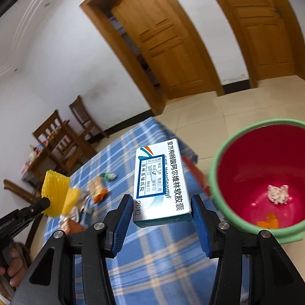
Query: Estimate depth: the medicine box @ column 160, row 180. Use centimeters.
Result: 12.4 cm
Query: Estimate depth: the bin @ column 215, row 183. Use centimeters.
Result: 22.2 cm
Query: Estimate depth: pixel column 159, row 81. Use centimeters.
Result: 200.6 cm
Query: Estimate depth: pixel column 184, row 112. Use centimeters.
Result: 163.0 cm
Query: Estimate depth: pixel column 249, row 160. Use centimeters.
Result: 29.3 cm
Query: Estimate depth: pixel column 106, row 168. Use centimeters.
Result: 42.0 cm
